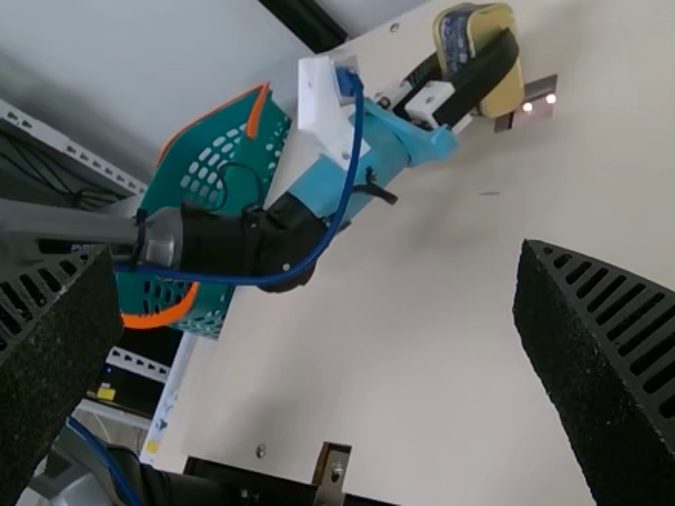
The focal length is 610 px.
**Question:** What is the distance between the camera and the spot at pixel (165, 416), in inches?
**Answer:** 51.7 inches

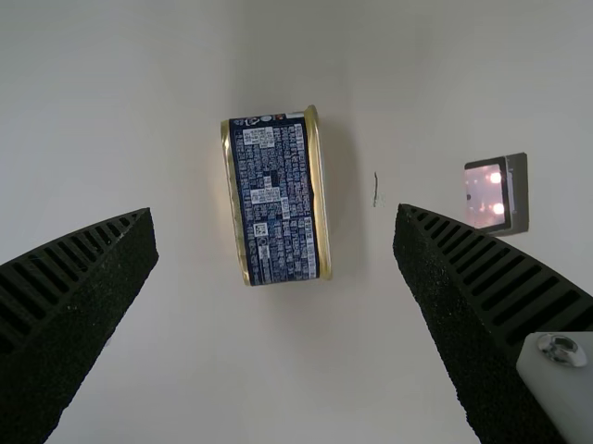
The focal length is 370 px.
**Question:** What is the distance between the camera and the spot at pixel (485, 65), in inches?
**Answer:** 10.0 inches

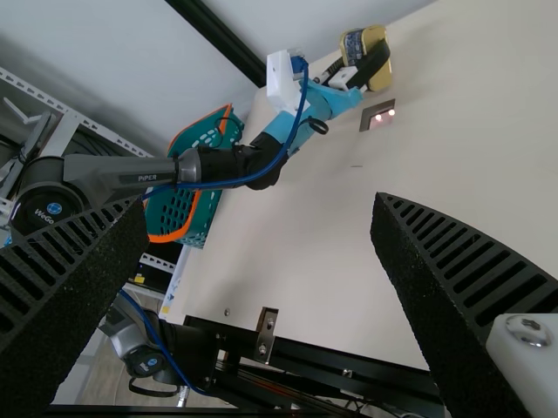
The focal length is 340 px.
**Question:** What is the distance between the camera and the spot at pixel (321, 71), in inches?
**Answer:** 29.9 inches

